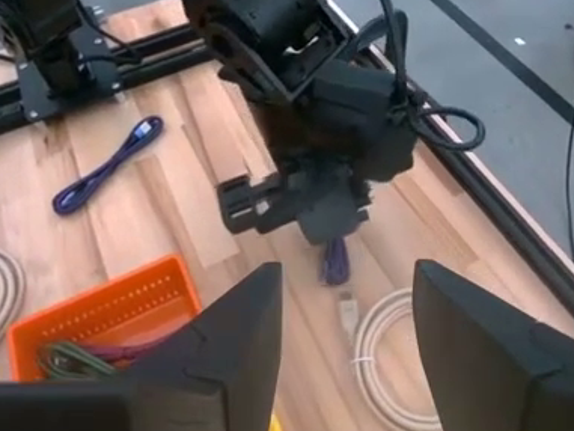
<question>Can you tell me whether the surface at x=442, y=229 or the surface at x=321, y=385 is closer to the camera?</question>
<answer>the surface at x=321, y=385</answer>
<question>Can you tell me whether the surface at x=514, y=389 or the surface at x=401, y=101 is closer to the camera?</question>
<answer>the surface at x=514, y=389</answer>
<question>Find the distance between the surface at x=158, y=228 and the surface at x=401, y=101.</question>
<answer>~31.9 centimetres</answer>
